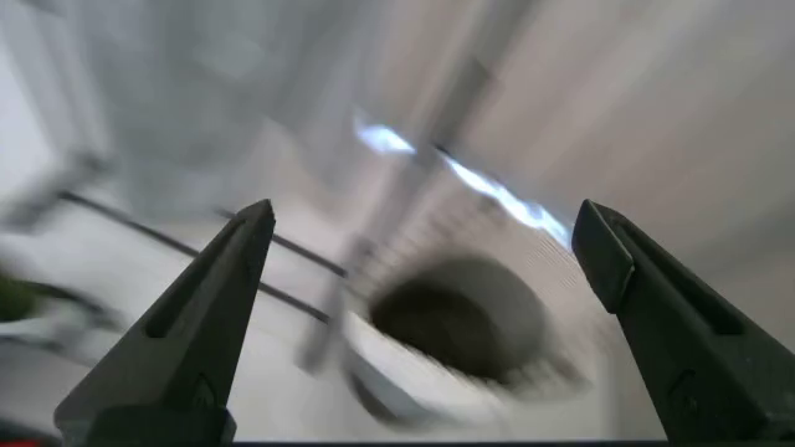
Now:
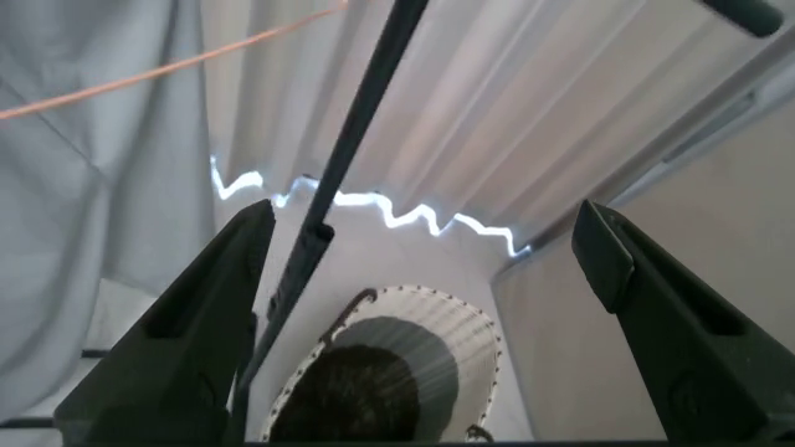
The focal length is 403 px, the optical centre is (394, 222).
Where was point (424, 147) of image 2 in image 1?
[562, 135]
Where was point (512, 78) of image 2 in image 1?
[677, 67]
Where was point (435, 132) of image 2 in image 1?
[578, 119]
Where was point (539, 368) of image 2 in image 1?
[638, 399]
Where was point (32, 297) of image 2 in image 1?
[236, 86]
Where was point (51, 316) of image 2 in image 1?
[237, 119]
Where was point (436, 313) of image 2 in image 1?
[542, 264]
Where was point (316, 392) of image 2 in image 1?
[398, 324]
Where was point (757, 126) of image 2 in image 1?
out of view
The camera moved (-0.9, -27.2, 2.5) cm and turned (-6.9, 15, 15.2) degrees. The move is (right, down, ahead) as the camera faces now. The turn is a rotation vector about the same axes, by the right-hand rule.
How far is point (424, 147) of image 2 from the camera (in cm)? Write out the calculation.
Match in image 1: (562, 135)
Lens distortion: small
Without the rotation = (562, 135) rotated by (6.9, -15, -15.2) degrees = (419, 63)
Disparity in y = 63 - 147 = -84 px
Pixels from centre = 63 - 222 = -159 px
Depth = (focal length * move down - pixels from centre * move ahead) / disparity = (403 * (-27.2) - (-159) * 2.5) / (-84) = (-10961.6 - (-397.5)) / (-84) = -10564.1 / (-84) = 125.8 cm
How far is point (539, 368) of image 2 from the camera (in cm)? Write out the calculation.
Match in image 1: (638, 399)
Lens distortion: small
Without the rotation = (638, 399) rotated by (6.9, -15, -15.2) degrees = (532, 281)
Disparity in y = 281 - 368 = -87 px
Pixels from centre = 281 - 222 = 59 px
Depth = (focal length * move down - pixels from centre * move ahead) / disparity = (403 * (-27.2) - 59 * 2.5) / (-87) = (-10961.6 - 147.5) / (-87) = -11109.1 / (-87) = 127.7 cm
